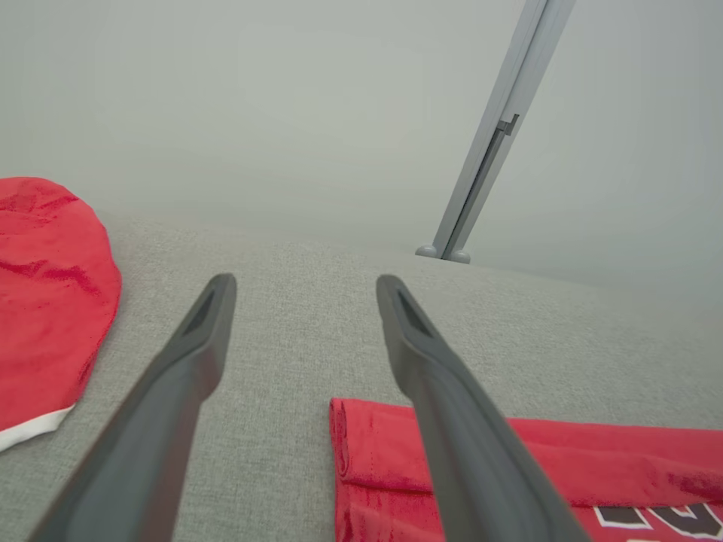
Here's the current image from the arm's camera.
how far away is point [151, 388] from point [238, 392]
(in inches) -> Roughly 6 in in a straight line.
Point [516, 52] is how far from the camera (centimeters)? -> I'd say 57 cm.
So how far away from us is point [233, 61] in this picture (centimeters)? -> Its depth is about 54 cm.
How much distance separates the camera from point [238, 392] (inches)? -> Looks like 8 in.
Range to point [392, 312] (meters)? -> Roughly 0.09 m from the viewpoint.
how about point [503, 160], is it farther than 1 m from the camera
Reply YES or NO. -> NO
